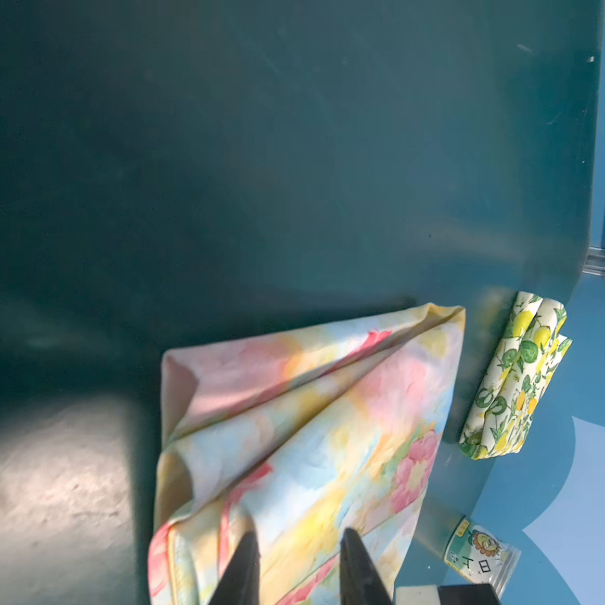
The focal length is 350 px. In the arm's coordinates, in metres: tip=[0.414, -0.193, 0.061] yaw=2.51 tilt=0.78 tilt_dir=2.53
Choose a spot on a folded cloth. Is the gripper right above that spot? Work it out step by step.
Folded cloth: at (322, 422)
Spot straight below the gripper: (253, 491)
Gap right in the image ~ 0.035 m
Gap up in the image ~ 0.002 m
Image right, in the arm's axes = (cos(yaw), sin(yaw)) = (cos(2.51), sin(2.51)) = (-0.807, 0.590)
Image up, in the arm's axes = (-sin(yaw), cos(yaw)) = (-0.590, -0.807)
Move = gap right * image right + gap up * image up = 0.035 * (-0.807, 0.590) + 0.002 * (-0.590, -0.807) = (-0.029, 0.019) m
Goal = tip + move = (0.414, -0.193) + (-0.029, 0.019) = (0.385, -0.174) m
Length of the move = sqrt((-0.029)**2 + 0.019**2) = 0.035 m
Lined up (within 0.02 m)? 0.035 >= 0.02, so no
